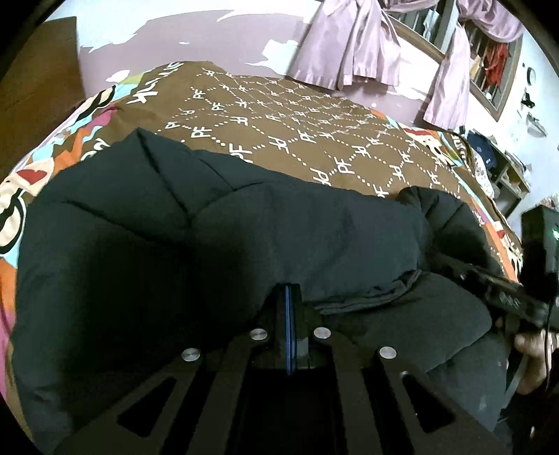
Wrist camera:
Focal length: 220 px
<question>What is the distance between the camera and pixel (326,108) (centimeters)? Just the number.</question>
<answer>57.2</answer>
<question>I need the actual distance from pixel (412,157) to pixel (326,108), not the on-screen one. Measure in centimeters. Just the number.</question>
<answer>34.5</answer>
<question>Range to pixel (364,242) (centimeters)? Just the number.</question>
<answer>13.1</answer>
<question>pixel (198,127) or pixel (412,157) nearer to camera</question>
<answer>pixel (198,127)</answer>
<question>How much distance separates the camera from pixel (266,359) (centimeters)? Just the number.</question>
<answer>6.6</answer>
